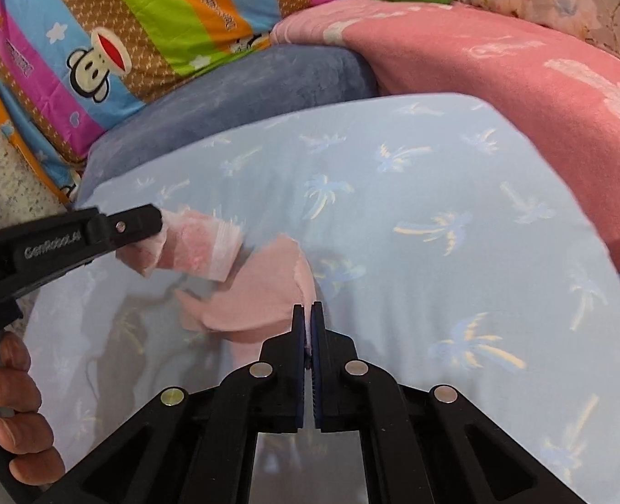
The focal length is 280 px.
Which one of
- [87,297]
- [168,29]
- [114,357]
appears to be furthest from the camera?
[168,29]

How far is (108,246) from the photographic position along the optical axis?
107 mm

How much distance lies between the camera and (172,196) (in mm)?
286

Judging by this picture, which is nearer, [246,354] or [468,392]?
[468,392]

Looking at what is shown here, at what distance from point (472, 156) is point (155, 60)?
81.9 centimetres

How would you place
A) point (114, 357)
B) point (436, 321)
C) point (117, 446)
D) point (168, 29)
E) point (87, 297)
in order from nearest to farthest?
point (117, 446), point (436, 321), point (114, 357), point (87, 297), point (168, 29)

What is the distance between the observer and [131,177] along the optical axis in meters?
0.37

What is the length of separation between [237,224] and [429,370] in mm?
177

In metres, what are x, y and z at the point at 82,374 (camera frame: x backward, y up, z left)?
(-0.174, -0.111, 0.203)

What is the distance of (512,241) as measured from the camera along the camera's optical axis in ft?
0.52

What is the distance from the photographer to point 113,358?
0.18m

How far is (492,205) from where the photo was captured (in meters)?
0.18

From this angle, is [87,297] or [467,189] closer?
[467,189]

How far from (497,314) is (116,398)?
0.27 meters

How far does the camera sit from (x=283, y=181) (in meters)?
0.24

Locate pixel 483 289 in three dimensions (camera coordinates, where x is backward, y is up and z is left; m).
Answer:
(-0.146, -0.023, -0.103)

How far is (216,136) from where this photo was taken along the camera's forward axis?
1.148ft

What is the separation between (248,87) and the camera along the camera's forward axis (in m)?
0.50

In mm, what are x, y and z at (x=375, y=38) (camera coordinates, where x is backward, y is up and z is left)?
(-426, 415, -130)

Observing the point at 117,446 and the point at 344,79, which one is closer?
the point at 117,446

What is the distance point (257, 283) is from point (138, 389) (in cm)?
12.0

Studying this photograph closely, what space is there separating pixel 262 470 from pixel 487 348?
0.14 meters
